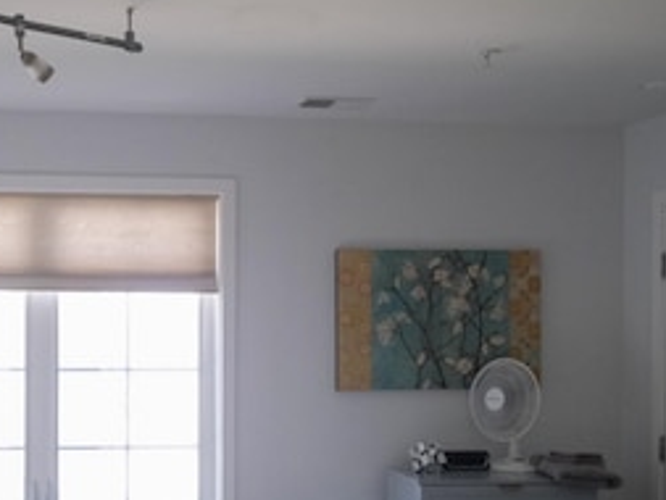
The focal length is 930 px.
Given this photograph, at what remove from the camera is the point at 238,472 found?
3888mm

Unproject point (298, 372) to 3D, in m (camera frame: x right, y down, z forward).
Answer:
(-0.15, 0.53, 4.01)

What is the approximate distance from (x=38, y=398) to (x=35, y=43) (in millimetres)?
1530

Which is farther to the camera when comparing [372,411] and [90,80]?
[372,411]

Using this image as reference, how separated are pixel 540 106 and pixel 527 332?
0.96m

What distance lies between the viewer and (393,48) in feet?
10.6

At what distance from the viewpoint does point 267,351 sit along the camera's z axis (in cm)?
399

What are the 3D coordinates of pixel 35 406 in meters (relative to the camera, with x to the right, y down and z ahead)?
(-1.24, 0.65, 3.74)

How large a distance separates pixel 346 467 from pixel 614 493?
123cm

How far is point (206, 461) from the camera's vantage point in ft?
13.0

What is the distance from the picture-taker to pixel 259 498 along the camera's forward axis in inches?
154

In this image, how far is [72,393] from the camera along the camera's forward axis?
3804mm

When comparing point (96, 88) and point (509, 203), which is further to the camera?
point (509, 203)

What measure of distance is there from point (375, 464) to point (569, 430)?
0.91 metres

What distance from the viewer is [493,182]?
4358mm

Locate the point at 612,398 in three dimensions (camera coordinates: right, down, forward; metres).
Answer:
(1.23, 0.68, 4.41)

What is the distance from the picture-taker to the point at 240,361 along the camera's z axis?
12.9ft

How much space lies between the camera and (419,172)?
14.0 ft

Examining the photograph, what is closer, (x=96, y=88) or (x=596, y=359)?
(x=96, y=88)

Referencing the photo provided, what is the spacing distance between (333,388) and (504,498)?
823 mm

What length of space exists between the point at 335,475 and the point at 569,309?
1289 millimetres
